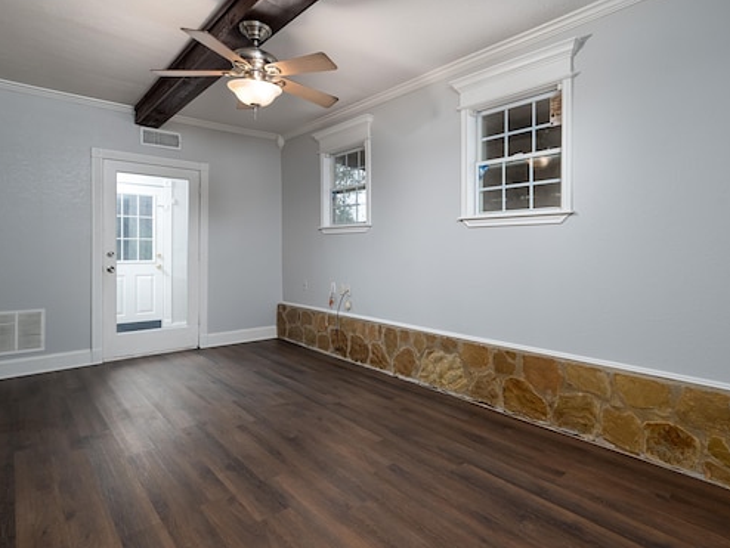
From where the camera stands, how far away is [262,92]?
8.01 ft

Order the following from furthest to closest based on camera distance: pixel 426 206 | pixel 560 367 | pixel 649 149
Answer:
pixel 426 206, pixel 560 367, pixel 649 149

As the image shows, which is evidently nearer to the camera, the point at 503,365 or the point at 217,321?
the point at 503,365

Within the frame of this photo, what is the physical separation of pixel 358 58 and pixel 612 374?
2.81 metres

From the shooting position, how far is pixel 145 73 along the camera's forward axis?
3516 mm

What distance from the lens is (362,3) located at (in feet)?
7.80

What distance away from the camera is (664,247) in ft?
7.10

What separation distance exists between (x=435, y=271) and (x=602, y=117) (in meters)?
1.67

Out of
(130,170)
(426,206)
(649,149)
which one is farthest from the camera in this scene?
(130,170)

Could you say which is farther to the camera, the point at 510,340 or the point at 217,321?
the point at 217,321

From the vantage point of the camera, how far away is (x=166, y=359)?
15.0ft

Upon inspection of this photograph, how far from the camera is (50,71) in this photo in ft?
11.7

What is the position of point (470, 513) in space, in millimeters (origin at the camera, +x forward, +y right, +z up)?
(1864, 479, -1059)

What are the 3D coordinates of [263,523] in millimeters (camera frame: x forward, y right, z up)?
(1865, -420, -1059)

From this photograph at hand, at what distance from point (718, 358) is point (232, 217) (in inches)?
189

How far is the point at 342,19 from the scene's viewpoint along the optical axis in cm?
256

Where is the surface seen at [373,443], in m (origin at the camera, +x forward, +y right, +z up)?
(2.55, 0.06, -1.02)

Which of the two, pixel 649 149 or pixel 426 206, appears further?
pixel 426 206

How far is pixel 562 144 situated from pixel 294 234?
348cm

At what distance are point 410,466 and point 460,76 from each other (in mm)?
2803

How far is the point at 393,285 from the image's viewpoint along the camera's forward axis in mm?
3887

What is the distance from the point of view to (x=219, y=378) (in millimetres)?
3850

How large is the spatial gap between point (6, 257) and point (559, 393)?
4.73 meters
